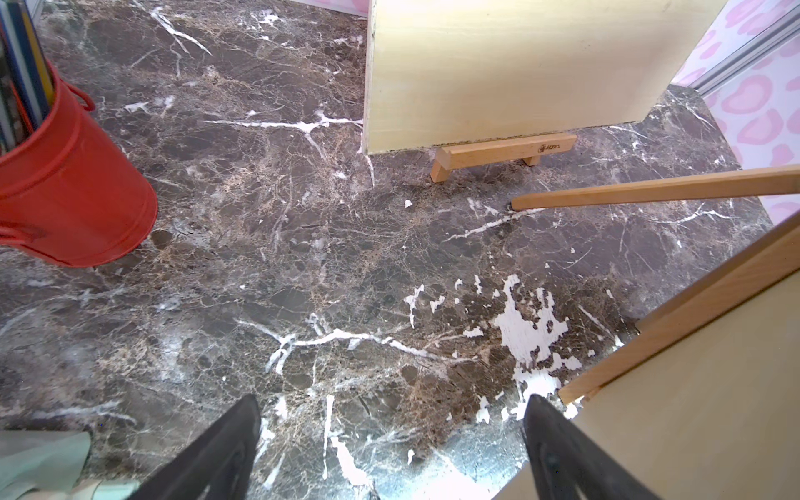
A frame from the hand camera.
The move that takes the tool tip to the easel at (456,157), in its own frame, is 70 mm right, 36 mm up and 242 mm forward.
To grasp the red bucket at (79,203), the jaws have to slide left.
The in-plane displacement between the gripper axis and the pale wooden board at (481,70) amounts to 83 mm right and 109 mm up.
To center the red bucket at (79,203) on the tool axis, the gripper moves 200 mm left and 32 mm up.
